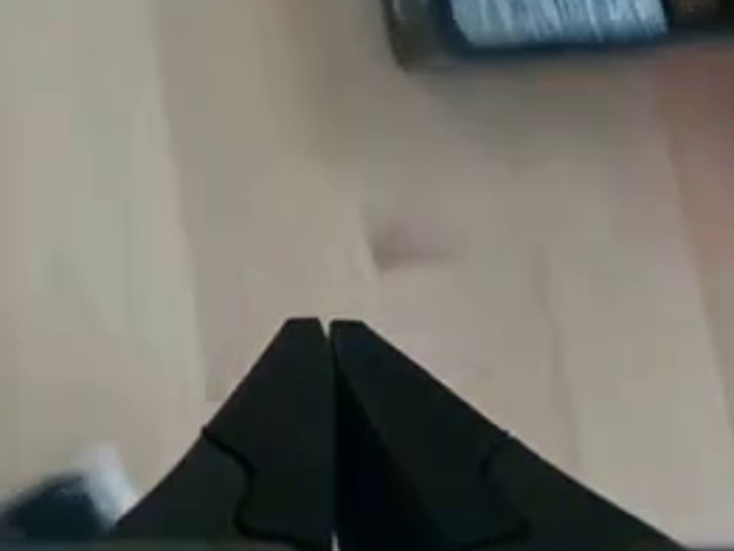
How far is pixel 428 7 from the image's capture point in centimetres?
18.8

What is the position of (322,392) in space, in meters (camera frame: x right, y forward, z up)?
(-0.004, 0.085, -0.011)

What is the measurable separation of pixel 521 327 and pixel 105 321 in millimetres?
108

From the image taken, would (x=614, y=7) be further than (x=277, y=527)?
Yes

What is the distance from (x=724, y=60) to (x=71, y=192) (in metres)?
0.194

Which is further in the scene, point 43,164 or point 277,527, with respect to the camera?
point 43,164

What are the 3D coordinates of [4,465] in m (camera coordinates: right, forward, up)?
(-0.081, 0.198, -0.042)

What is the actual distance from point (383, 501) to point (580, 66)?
20.8cm

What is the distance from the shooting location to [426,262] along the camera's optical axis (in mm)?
240

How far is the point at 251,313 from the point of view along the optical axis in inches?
8.74

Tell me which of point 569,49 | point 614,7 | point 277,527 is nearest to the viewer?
point 277,527

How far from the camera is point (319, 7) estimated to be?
0.237 meters

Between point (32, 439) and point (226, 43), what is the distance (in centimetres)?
10.7

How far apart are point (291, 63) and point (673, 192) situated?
115mm

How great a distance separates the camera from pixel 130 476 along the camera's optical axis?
0.681ft

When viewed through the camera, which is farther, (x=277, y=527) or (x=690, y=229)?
(x=690, y=229)

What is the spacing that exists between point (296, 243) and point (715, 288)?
0.122m

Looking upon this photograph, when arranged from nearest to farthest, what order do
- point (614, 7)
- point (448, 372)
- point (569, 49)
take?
point (569, 49), point (448, 372), point (614, 7)

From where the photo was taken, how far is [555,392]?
0.248 metres

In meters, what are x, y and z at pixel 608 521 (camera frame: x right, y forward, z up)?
(0.016, 0.067, -0.017)

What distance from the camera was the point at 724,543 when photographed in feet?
0.856

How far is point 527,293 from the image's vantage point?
0.249 meters

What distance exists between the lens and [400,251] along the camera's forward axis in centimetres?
23.8
